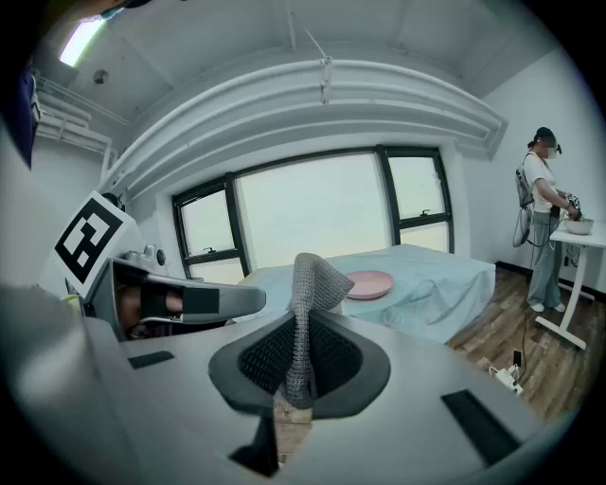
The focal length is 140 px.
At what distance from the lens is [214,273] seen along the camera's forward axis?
1.609 meters

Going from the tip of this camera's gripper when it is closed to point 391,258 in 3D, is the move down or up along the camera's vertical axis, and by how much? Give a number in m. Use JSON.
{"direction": "down", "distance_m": 0.058}

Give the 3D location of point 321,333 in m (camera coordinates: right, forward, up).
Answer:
(0.012, 0.082, -0.060)

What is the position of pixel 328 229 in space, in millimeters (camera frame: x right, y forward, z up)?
(274, 1532, 122)

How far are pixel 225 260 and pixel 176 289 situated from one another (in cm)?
172.9

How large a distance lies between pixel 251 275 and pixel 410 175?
2.008 meters

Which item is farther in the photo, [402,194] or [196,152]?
[402,194]

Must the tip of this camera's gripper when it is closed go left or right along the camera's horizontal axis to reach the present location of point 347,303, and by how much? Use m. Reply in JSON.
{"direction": "right", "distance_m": 0.168}

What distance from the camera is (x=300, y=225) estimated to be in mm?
1541

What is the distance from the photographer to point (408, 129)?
1.033 meters

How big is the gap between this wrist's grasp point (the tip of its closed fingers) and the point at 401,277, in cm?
64.9

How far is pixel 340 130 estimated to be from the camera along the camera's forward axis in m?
1.080

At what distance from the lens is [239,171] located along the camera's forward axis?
145.8 cm

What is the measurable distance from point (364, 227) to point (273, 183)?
1124mm

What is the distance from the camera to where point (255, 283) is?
33.13 inches

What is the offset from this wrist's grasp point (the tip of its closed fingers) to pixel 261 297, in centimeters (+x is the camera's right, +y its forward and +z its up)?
(-3.2, 2.0, -0.1)

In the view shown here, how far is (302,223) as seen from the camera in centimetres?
153.7

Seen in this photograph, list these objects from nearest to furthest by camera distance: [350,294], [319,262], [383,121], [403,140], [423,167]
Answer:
[319,262]
[350,294]
[383,121]
[403,140]
[423,167]

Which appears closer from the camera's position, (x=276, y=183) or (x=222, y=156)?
(x=222, y=156)

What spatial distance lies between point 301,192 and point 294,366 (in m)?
1.547

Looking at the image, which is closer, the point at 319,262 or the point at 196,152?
the point at 319,262

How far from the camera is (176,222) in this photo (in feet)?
4.990

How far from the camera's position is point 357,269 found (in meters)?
0.783

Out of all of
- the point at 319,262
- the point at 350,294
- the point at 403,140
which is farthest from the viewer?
the point at 403,140

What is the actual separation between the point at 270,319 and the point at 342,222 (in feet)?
4.993

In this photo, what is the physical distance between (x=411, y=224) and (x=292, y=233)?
1382 millimetres

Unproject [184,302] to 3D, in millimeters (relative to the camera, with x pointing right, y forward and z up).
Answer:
(-82, 78, -43)
